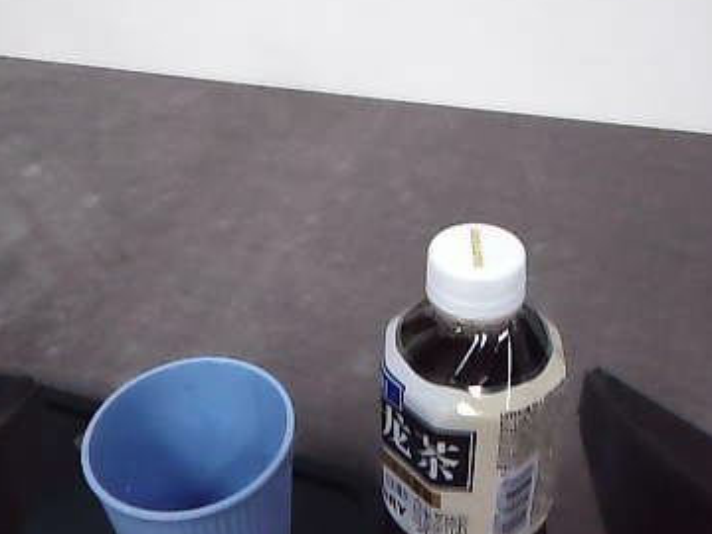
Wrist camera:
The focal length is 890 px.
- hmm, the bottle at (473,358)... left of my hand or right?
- right
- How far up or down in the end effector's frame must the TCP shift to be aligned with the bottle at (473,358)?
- down 78 mm
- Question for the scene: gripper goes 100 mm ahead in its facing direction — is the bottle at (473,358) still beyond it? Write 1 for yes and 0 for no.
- 1
